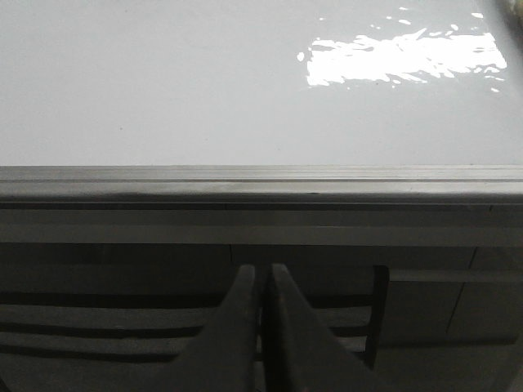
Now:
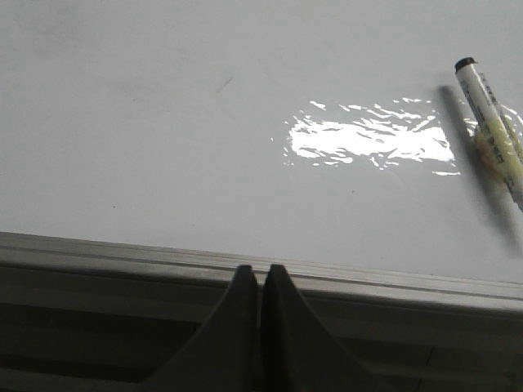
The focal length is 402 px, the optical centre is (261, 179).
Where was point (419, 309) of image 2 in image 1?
[459, 202]
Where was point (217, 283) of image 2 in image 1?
[238, 196]
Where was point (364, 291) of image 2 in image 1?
[396, 189]
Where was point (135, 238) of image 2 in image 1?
[148, 158]
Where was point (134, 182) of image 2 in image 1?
[139, 101]
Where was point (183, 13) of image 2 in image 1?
out of view
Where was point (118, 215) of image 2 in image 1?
[127, 137]
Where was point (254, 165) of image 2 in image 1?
[265, 68]
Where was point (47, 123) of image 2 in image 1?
[40, 48]
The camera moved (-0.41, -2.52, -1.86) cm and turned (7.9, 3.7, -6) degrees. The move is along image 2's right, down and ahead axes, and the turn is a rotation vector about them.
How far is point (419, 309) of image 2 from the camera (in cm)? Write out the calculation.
Same point in image 1: (459, 202)
Lens distortion: small
Without the rotation = (459, 202) rotated by (-7.9, -3.7, 6) degrees = (425, 276)
Parallax in y = 276 - 309 = -33 px
Pixels from centre = 276 - 179 = 97 px
Depth = (focal length * move down - pixels from centre * move ahead) / parallax = (402 * (-2.52) - 97 * (-1.86)) / (-33) = (-1013.04 - (-180.42)) / (-33) = -832.62 / (-33) = 25.2 cm
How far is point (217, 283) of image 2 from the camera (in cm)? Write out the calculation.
Same point in image 1: (238, 196)
Lens distortion: small
Without the rotation = (238, 196) rotated by (-7.9, -3.7, 6) degrees = (207, 248)
Parallax in y = 248 - 283 = -35 px
Pixels from centre = 248 - 179 = 69 px
Depth = (focal length * move down - pixels from centre * move ahead) / parallax = (402 * (-2.52) - 69 * (-1.86)) / (-35) = (-1013.04 - (-128.34)) / (-35) = -884.7 / (-35) = 25.3 cm
